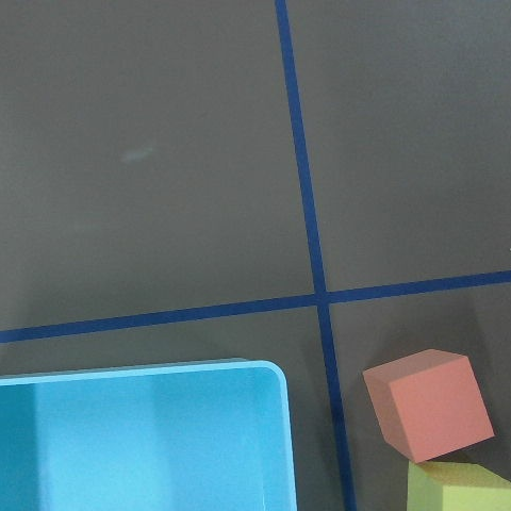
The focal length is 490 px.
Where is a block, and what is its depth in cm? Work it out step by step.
Pixel: (429, 407)
Endpoints: (378, 421), (478, 387)
Size in pixels = sqrt((478 - 378)**2 + (421 - 387)**2) = 106 px
Real size ~ 8.1 cm
Distance = focal length * real size / size in pixels = 490 * 8.1 / 106 = 37.4 cm
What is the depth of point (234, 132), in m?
0.430
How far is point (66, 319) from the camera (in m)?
0.414
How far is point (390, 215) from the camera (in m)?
0.427
